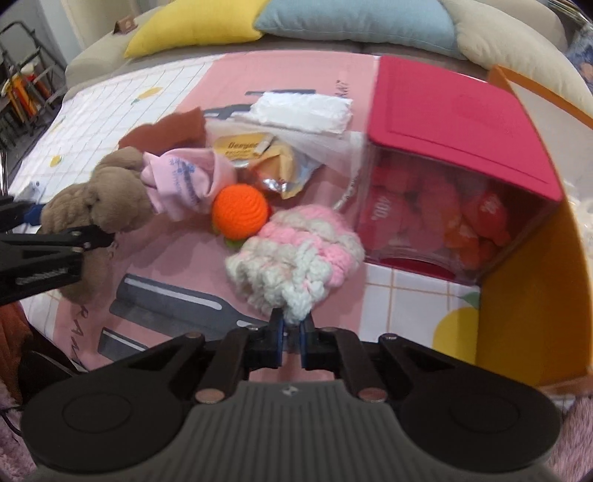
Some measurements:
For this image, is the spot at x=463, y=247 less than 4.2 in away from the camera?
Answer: No.
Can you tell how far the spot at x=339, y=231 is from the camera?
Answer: Around 170 mm.
